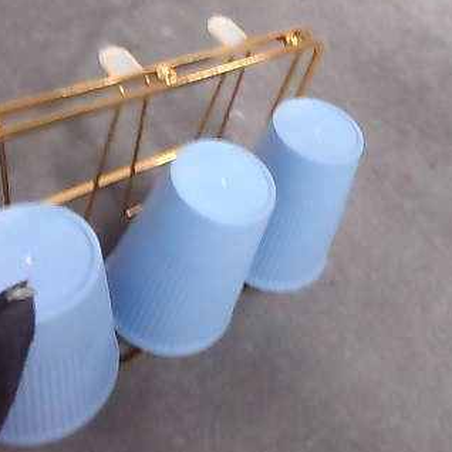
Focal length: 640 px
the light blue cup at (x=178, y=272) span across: 70 millimeters
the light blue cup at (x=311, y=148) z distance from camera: 370 millimeters
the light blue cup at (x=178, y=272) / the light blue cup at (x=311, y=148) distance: 102 millimeters
